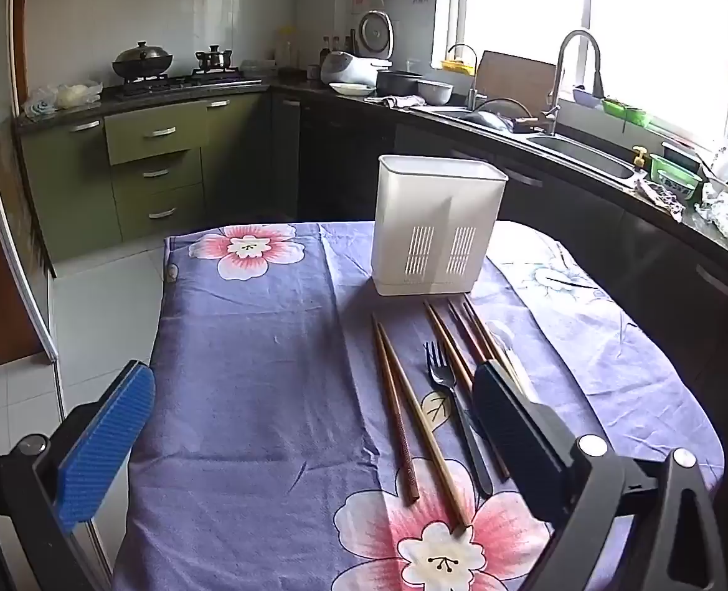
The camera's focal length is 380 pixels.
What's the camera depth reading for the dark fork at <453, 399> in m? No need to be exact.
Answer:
About 0.35 m
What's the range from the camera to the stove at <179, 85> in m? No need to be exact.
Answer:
About 1.52 m
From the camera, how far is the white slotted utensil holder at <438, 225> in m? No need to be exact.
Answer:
About 0.42 m
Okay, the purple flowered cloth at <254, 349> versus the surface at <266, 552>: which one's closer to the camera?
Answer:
The surface at <266, 552>
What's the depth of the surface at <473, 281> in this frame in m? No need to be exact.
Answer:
About 0.48 m
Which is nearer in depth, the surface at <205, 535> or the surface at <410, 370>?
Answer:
The surface at <205, 535>
